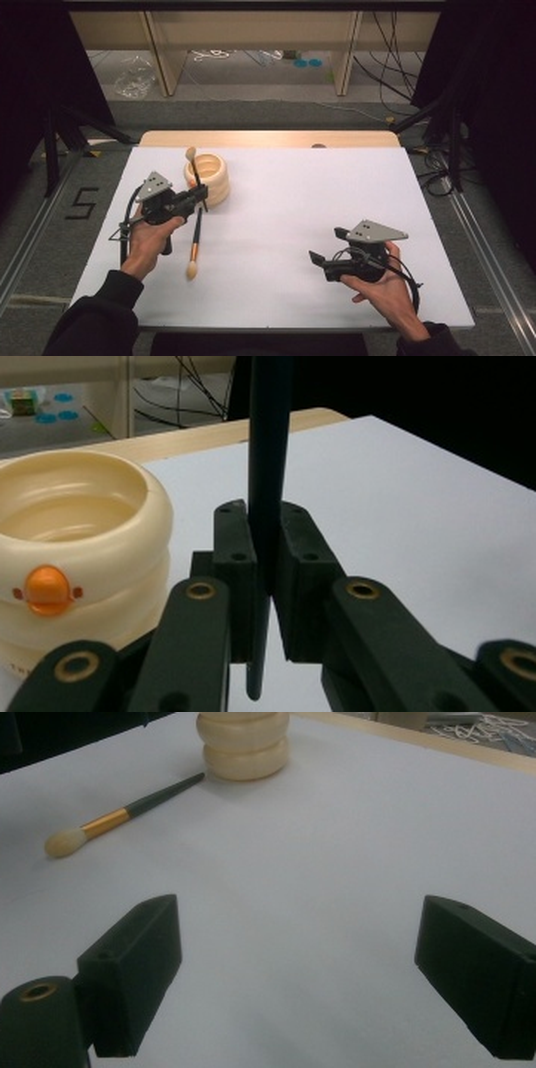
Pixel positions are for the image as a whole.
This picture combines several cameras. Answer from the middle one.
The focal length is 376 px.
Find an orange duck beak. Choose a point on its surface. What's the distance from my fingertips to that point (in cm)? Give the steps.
Where the fingertips would meet: at (258, 530), depth ≈ 11.4 cm
Orange duck beak: at (49, 587), depth ≈ 14.6 cm
Ahead = object depth − fingertip depth = 14.6 − 11.4 = 3.2 cm
Right of the fingertips ≈ -7.9 cm
Down from the fingertips ≈ 2.4 cm
Straight-line distance = √(ahead² + right² + down²) = √(3.2² + (-7.9)² + 2.4²) = 8.9 cm
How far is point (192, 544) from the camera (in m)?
0.309
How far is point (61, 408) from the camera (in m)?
2.017
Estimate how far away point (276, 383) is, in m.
0.079
